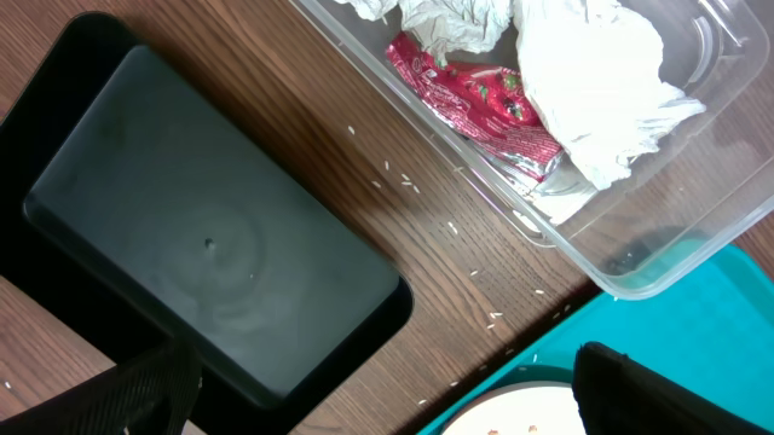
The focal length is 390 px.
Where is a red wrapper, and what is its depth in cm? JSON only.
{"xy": [472, 92], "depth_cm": 23.2}
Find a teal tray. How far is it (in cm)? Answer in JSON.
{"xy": [694, 332], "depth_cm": 28.9}
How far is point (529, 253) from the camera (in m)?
0.285
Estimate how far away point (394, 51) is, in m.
0.230
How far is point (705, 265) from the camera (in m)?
0.277
